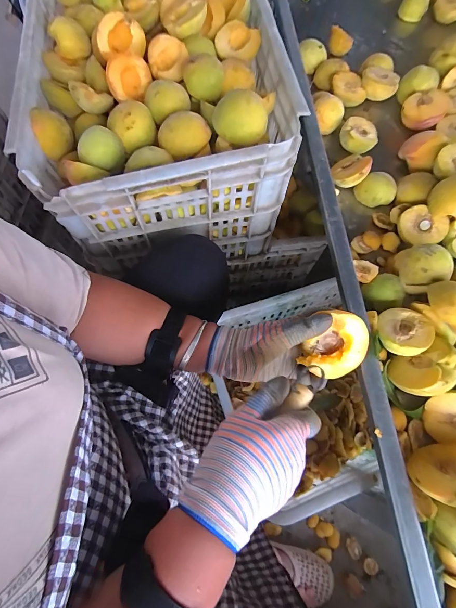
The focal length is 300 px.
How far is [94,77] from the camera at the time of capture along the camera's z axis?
1.408 feet

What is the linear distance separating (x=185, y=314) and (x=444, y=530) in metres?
0.368

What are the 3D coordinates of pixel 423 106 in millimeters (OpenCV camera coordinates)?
(337, -342, 570)

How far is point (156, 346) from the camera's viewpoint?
13.60 inches

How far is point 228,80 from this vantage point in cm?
43.8

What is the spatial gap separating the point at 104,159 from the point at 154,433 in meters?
0.348

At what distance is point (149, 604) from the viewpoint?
0.621ft

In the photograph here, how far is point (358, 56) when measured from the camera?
0.708 metres

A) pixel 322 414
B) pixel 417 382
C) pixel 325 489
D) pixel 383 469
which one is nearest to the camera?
pixel 383 469

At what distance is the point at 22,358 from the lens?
0.196 metres

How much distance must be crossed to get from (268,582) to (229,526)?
0.265 metres

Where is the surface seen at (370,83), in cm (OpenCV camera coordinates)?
(25.9, -40.6, 60.0)

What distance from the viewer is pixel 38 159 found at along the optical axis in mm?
388

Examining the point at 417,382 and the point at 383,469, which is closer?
the point at 383,469

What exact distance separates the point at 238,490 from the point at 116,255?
16.47 inches

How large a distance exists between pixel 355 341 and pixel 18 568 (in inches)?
13.19

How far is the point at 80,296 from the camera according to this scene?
1.058ft

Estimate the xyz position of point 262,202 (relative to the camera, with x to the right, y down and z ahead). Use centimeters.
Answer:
(4.8, -14.9, 46.0)

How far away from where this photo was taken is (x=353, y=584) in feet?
2.160

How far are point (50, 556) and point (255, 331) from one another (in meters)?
0.256

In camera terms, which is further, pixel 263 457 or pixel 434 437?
pixel 434 437

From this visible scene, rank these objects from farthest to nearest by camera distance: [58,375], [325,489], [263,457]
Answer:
[325,489] → [263,457] → [58,375]

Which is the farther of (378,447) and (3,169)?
(3,169)
